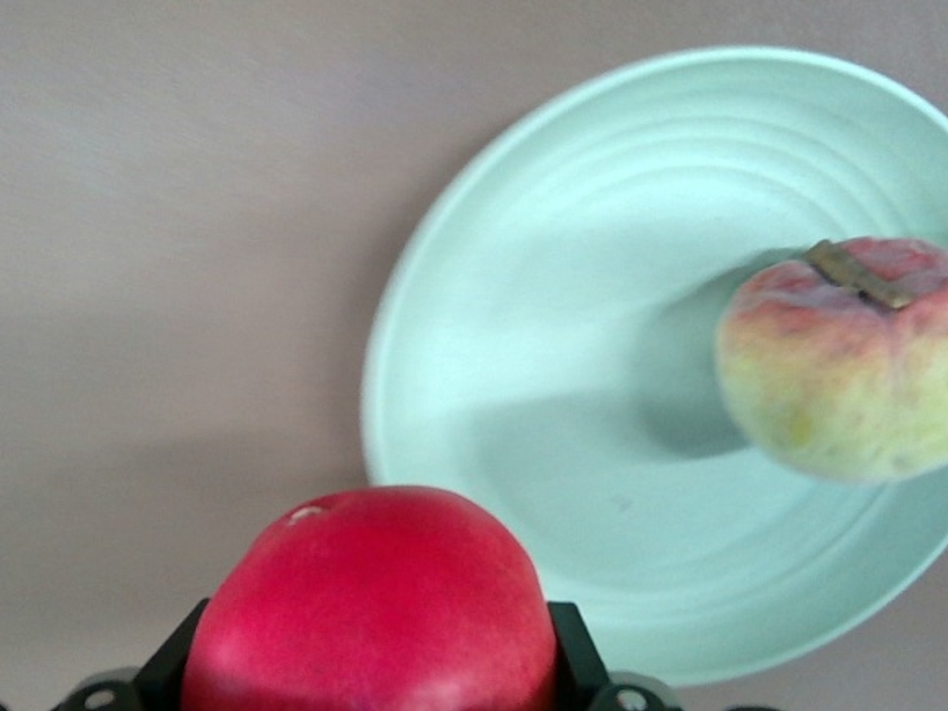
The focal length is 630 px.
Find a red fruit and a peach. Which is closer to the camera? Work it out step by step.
Red fruit: at (374, 644), depth ≈ 10.6 cm
Peach: at (834, 375), depth ≈ 17.6 cm
Depths: 10.6 < 17.6
Closer to the camera: red fruit
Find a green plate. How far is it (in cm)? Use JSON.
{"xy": [540, 384], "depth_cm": 23.6}
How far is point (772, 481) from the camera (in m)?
0.25
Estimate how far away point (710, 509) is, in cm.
25.4
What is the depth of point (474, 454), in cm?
24.2
